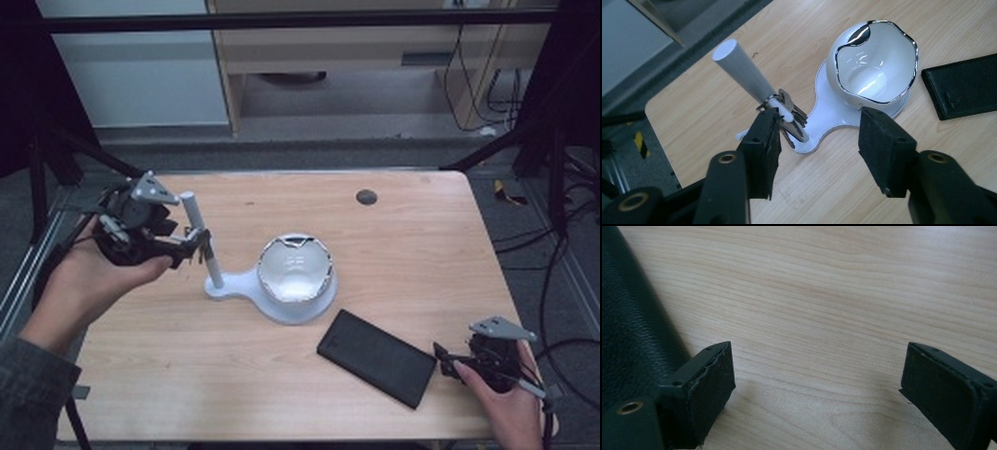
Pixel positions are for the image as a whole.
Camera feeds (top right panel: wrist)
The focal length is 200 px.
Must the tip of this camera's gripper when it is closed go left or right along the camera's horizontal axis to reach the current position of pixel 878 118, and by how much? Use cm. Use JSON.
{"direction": "right", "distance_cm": 2.5}

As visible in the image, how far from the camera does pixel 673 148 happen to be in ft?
1.354

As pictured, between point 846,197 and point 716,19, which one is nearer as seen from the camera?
point 846,197

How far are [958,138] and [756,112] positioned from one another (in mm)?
349

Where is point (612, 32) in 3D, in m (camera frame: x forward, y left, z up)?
(1.032, 0.964, 0.409)

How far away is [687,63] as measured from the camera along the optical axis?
1.245 m

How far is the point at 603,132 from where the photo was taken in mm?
1247

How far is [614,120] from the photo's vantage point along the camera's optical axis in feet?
3.468

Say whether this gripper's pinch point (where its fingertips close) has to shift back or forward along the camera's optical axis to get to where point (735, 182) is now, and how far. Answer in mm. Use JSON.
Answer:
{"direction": "back", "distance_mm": 56}

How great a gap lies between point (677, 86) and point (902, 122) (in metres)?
0.485

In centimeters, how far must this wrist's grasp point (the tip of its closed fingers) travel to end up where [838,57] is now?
21.2

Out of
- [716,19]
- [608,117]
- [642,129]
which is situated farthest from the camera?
[716,19]

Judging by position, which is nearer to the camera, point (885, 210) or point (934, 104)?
point (885, 210)

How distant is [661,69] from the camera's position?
125.8 centimetres

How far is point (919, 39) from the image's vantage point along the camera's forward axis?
38.9 centimetres

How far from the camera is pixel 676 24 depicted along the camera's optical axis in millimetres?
1388

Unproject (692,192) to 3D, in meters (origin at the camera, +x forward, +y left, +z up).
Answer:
(0.064, 0.034, -0.026)

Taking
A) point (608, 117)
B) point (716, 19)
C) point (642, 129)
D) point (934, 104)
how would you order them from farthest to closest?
point (716, 19)
point (642, 129)
point (608, 117)
point (934, 104)

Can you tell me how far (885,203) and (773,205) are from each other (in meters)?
0.178

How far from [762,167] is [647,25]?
1432 mm

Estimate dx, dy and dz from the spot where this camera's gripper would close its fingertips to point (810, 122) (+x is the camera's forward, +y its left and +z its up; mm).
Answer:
(247, -9, -11)

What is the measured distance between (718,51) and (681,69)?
1313 mm

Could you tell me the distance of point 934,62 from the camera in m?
0.367

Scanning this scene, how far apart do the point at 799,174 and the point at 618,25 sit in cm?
128.1

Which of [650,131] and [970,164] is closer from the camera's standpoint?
[970,164]

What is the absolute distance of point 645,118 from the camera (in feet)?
4.008

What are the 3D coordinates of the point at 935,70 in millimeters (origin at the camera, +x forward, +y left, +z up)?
(345, -234, 72)
